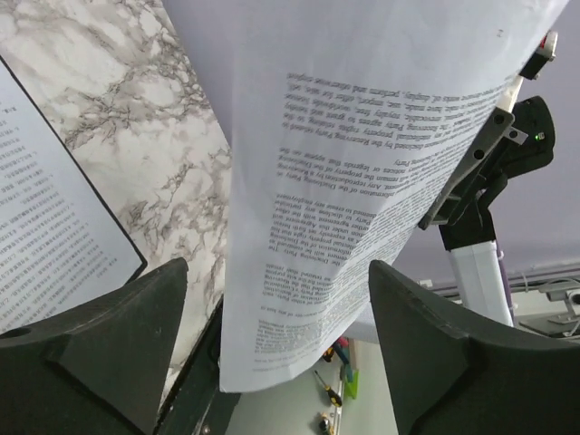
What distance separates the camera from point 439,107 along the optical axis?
14.5 centimetres

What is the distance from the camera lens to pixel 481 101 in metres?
0.150

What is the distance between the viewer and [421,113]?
5.75 inches

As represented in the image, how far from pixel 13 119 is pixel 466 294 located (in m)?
0.552

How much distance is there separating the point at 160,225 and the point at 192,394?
243mm

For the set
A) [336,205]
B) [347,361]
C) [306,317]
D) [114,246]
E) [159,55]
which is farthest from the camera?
[347,361]

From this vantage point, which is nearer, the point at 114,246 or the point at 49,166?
the point at 49,166

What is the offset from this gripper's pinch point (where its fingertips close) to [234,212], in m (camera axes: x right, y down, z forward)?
(-0.025, -0.024, 0.044)

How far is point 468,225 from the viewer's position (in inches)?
15.51

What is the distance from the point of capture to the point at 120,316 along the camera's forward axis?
92 millimetres

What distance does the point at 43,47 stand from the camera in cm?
39.8

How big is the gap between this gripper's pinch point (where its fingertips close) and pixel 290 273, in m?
0.055

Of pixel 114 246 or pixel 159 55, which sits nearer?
pixel 114 246

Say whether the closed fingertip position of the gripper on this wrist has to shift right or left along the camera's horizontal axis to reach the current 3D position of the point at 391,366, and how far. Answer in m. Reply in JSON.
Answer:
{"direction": "right", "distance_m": 0.039}

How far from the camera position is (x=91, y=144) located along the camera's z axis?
43.1cm

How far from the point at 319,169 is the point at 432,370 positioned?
103 millimetres

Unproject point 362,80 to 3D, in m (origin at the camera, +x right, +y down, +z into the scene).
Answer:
(0.027, -0.056, 0.139)

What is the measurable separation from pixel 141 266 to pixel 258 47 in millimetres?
386

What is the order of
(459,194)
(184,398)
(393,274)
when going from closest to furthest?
(393,274) → (459,194) → (184,398)

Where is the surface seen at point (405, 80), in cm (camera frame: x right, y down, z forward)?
(4.4, -5.5, 13.7)

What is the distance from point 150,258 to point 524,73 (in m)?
0.463

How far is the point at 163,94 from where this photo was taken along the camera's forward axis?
22.91 inches

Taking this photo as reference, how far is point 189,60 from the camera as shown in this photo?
691 mm

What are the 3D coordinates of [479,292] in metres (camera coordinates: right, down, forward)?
(0.240, 0.090, 0.453)

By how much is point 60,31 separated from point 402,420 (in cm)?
53.3

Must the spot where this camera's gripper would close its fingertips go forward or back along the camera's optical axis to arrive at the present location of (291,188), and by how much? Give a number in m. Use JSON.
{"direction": "forward", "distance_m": 0.026}

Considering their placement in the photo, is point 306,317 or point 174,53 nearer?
point 306,317
